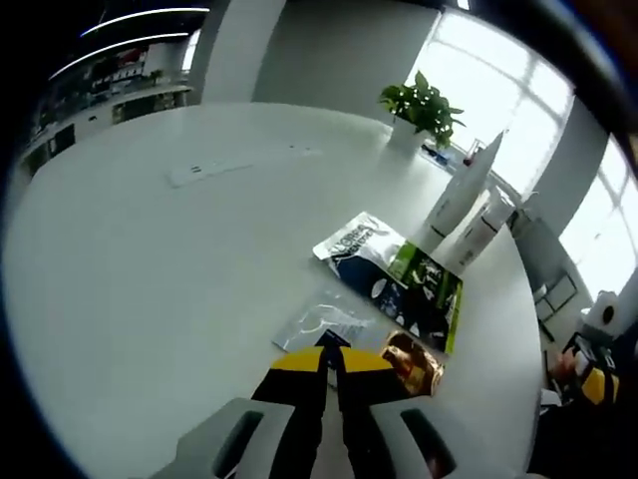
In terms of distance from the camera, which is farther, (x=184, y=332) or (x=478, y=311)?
(x=478, y=311)

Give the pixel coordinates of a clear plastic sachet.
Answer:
(322, 321)

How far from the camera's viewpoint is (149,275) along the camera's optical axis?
0.384 ft

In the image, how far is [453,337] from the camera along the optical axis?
164mm

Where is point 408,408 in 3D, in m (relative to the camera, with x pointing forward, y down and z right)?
(0.053, 0.052, 0.027)

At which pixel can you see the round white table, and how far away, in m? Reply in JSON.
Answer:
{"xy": [150, 269], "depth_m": 0.120}

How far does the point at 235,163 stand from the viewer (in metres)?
0.265

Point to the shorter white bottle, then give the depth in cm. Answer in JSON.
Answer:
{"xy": [476, 236], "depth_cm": 20.9}

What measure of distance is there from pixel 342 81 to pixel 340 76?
73mm

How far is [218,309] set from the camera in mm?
125

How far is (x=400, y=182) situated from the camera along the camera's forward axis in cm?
41.4

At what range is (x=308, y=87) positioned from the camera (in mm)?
1954

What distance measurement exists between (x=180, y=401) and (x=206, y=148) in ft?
1.146

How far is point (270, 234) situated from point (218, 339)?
107 millimetres

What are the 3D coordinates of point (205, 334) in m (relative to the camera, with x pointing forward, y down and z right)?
(0.110, 0.052, -0.078)

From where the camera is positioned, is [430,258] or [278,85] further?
[278,85]

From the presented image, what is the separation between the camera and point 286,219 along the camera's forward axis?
0.211 meters

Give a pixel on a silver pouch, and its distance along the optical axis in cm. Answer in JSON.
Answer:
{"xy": [358, 239], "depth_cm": 21.2}

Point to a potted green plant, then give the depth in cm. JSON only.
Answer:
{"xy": [423, 108], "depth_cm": 62.4}

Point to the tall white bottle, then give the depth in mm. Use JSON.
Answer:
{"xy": [465, 191], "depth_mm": 196}

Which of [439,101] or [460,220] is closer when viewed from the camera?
[460,220]

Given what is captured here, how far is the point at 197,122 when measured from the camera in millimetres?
369

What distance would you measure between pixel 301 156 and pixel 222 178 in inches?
6.40
